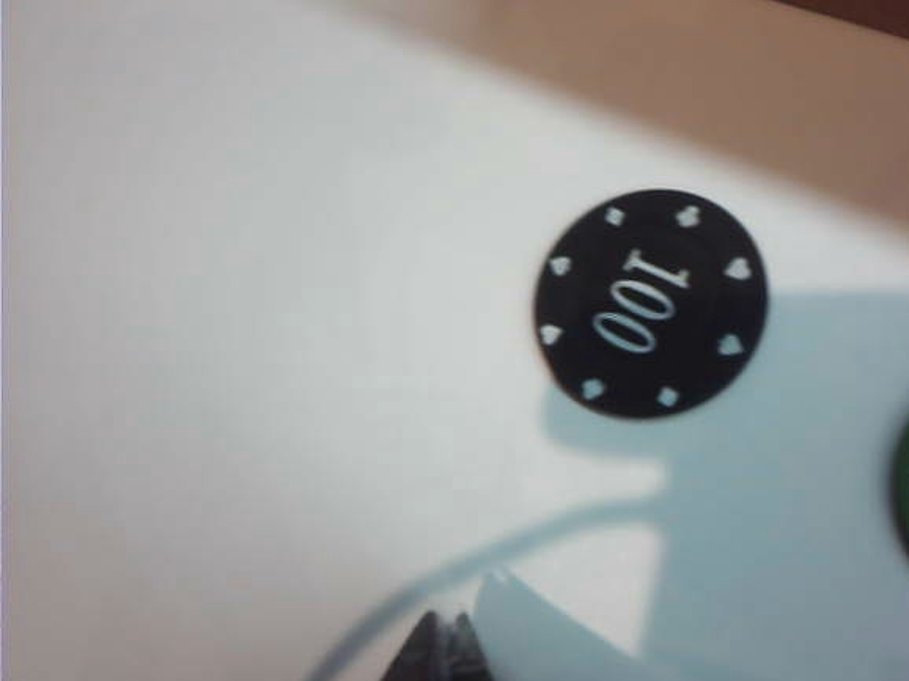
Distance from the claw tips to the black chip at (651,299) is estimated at 5.8 cm.
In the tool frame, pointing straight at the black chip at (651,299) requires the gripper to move up.
